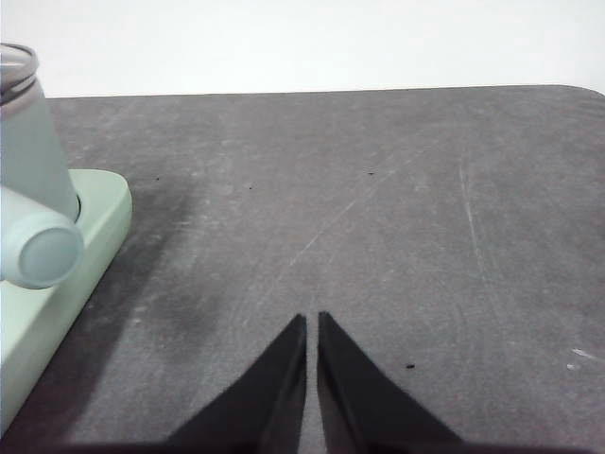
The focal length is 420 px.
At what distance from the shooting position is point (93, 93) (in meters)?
0.690

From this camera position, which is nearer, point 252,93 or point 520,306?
point 520,306

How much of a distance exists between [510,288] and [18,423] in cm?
30.9

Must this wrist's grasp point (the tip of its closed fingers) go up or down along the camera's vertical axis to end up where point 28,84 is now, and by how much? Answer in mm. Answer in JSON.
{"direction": "up", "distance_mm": 108}

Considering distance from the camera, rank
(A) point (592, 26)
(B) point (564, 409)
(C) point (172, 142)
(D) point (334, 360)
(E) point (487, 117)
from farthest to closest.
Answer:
(A) point (592, 26)
(E) point (487, 117)
(C) point (172, 142)
(B) point (564, 409)
(D) point (334, 360)

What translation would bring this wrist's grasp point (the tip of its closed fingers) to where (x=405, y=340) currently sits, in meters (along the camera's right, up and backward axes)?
(0.058, -0.041, -0.141)

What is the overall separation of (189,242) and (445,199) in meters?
0.237

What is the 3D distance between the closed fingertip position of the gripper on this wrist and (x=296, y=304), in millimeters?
171

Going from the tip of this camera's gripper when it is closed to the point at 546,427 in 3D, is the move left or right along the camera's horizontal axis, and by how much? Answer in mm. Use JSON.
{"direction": "right", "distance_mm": 119}

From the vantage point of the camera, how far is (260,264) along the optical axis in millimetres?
328

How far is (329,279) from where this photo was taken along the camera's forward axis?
313 millimetres

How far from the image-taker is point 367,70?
66.9 centimetres

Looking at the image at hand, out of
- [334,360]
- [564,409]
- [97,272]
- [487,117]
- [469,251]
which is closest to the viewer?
[334,360]

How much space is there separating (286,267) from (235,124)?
312mm

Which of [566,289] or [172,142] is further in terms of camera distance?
[172,142]

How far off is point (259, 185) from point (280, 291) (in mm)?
160

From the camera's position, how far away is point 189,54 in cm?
65.9

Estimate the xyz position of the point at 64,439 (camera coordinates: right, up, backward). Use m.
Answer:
(-0.124, -0.108, -0.215)

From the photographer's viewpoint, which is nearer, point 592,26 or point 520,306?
point 520,306

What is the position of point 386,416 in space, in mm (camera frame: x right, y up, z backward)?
(13, -32, -72)

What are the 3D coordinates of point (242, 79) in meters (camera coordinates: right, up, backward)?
(-0.108, 0.232, -0.679)

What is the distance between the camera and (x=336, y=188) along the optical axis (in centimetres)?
42.4

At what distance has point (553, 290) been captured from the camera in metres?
0.298

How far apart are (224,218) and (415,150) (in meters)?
0.240

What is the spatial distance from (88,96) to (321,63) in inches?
14.94

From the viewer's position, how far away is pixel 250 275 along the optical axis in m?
0.318

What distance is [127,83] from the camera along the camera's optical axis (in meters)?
0.682
